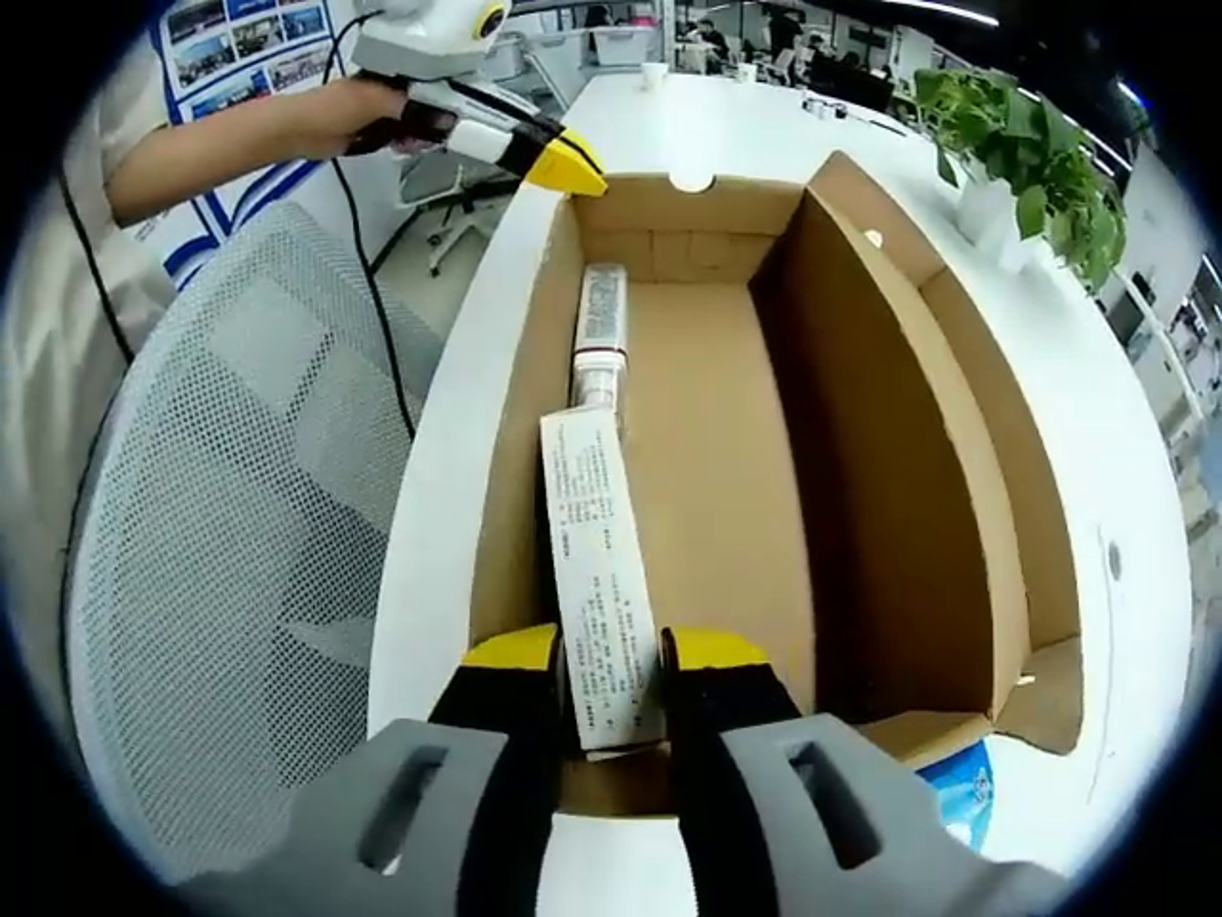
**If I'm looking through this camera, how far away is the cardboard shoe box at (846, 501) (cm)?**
Maybe 17.0 centimetres.

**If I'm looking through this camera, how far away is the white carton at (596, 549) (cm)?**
It's 12.4 centimetres away.

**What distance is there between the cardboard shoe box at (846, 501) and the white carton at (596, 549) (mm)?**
Just about 127 millimetres.

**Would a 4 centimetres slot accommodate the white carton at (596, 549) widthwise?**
yep

